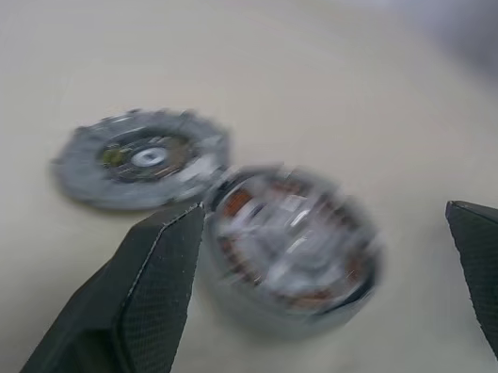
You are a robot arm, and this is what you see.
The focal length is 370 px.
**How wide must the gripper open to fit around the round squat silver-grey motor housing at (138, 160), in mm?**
About 92 millimeters.

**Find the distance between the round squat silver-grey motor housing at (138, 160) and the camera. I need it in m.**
About 0.206 meters.

